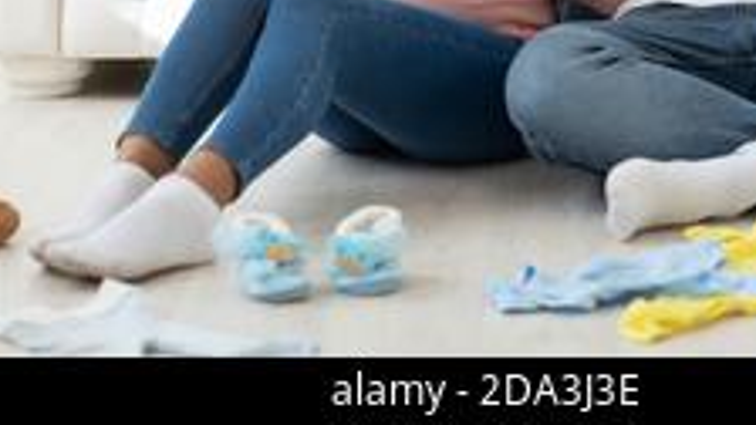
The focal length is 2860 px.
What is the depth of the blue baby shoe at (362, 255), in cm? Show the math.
Opposite edges: (368, 205), (368, 296)
Physical span across the line of sight: about 9.4 cm
Span in the image = 296 - 205 = 91 px
Depth = focal length * physical span / span in the image = 2860 * 9.4 / 91 = 295.4 cm
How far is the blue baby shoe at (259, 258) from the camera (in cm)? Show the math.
Opposite edges: (221, 255), (307, 255)
Physical span across the line of sight: about 8.8 cm
Span in the image = 307 - 221 = 86 px
Depth = focal length * physical span / span in the image = 2860 * 8.8 / 86 = 292.7 cm
